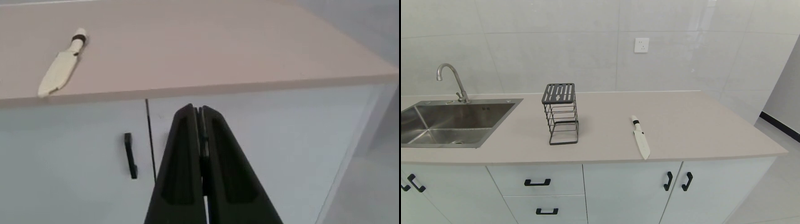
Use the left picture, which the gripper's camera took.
**the depth at the spot at (369, 7)?
(a) 113.9 centimetres
(b) 169.1 centimetres
(c) 76.7 centimetres**
a

**Range to the spot at (52, 109)?
(a) 49.8 centimetres
(b) 196.8 centimetres
(c) 99.0 centimetres**
a

**Estimate how far from the lens the spot at (116, 196) is.
(a) 103.2 centimetres
(b) 67.1 centimetres**
b

**How far away does the knife at (60, 63) sit from the point where this was shot?
(a) 52.1 centimetres
(b) 102.3 centimetres**
a

**I'd like the distance from the camera to the spot at (146, 18).
(a) 45.1 centimetres
(b) 71.5 centimetres**
b

